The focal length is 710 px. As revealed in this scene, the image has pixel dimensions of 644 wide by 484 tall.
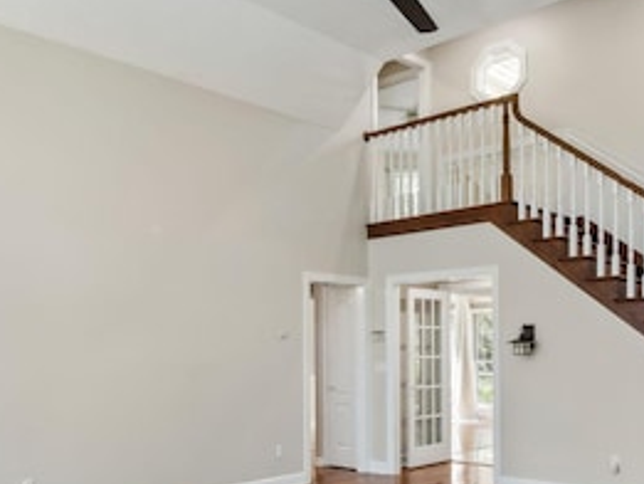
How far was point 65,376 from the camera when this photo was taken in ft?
17.8

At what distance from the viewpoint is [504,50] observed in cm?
850

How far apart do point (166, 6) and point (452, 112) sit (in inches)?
126

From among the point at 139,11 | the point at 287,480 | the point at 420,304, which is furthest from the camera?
the point at 420,304

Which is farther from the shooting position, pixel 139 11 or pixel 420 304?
pixel 420 304

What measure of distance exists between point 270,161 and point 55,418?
10.2 feet

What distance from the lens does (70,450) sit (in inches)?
212

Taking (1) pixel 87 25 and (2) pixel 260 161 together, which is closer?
(1) pixel 87 25

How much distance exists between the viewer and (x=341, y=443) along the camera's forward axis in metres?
7.84

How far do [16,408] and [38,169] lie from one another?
69.7 inches

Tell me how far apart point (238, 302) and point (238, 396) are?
869mm

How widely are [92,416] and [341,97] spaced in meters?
3.88

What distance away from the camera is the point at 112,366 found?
5.71m

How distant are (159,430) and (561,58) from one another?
5.66 meters

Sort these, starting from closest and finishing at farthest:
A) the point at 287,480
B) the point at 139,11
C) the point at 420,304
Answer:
the point at 139,11 → the point at 287,480 → the point at 420,304

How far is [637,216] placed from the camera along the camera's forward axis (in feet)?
21.5

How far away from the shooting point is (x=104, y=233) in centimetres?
582

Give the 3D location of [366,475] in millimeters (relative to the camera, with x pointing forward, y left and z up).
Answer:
(7336, -481, -2506)

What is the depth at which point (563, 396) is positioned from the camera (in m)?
6.23

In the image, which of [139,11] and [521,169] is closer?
[139,11]

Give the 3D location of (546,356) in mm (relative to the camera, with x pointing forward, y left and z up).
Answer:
(6379, -2077, -1071)

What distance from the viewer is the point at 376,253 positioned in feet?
26.0

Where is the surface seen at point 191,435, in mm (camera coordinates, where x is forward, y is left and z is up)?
(6130, 1136, -1712)
